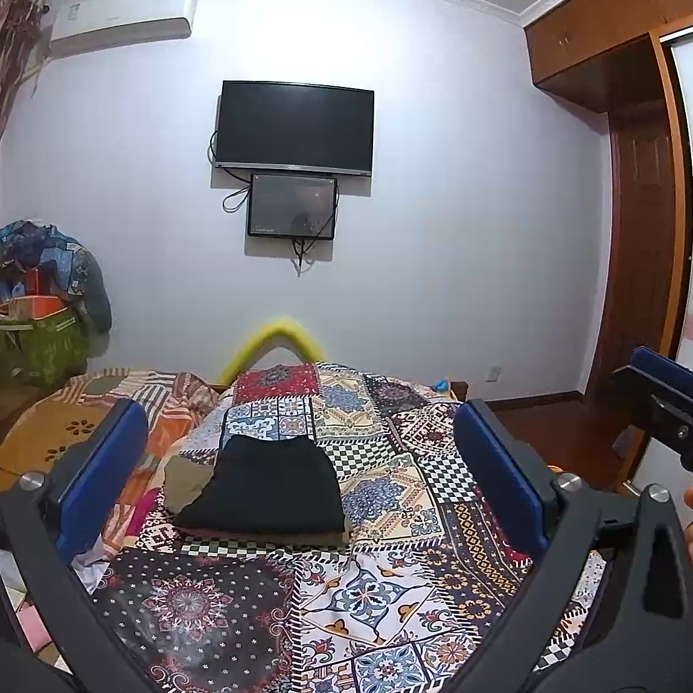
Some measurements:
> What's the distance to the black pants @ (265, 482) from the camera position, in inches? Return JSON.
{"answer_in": 22.4}
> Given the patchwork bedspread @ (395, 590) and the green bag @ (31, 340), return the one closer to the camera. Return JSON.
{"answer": "patchwork bedspread"}
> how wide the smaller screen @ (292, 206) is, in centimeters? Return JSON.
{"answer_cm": 40.5}
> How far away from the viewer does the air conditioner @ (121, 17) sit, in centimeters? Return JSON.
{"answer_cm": 133.4}
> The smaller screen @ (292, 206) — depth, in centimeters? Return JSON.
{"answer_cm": 164.5}
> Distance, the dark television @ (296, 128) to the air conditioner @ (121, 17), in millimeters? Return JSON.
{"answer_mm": 1146}
